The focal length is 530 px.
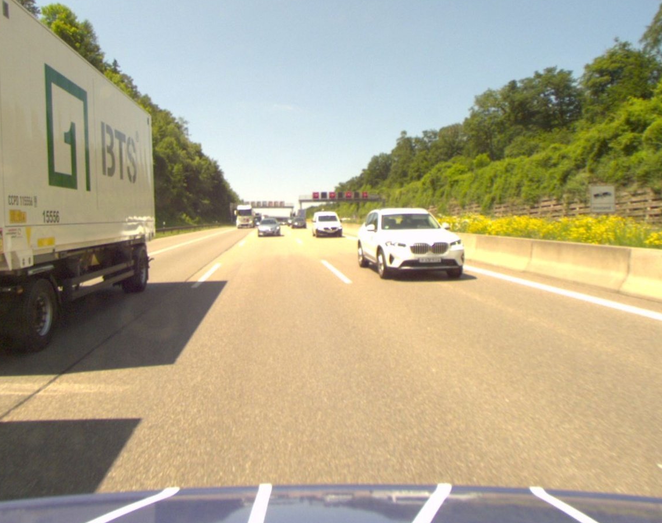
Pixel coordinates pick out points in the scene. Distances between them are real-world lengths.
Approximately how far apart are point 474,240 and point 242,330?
11145 millimetres

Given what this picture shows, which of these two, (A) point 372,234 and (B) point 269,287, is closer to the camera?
(B) point 269,287

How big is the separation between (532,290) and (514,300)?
1418 mm

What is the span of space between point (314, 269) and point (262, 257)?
5.14 metres

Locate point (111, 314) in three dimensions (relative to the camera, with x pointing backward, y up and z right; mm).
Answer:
(-9138, -943, -3993)

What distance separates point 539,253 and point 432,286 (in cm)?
284

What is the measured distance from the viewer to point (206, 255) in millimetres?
22290

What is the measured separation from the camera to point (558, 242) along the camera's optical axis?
43.4 feet

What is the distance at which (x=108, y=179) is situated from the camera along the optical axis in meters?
8.58

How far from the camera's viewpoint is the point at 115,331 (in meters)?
7.71

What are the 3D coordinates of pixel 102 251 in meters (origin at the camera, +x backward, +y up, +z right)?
(-8.34, 0.16, -3.83)

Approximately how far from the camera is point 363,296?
430 inches

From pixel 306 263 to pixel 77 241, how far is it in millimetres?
11180

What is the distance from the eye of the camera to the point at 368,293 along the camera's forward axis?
440 inches

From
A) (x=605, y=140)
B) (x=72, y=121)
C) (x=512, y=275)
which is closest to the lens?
(x=72, y=121)

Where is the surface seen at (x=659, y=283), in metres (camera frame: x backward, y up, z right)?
(-9.29, -0.30, 5.15)

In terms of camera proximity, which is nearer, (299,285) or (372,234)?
(299,285)

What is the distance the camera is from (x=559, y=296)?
10.7m

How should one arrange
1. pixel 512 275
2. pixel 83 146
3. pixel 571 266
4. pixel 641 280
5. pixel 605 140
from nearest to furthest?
pixel 83 146 < pixel 641 280 < pixel 571 266 < pixel 512 275 < pixel 605 140

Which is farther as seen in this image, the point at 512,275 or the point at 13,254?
the point at 512,275

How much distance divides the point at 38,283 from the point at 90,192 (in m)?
2.14

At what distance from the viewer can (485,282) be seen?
41.9 ft

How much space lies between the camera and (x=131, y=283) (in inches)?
419
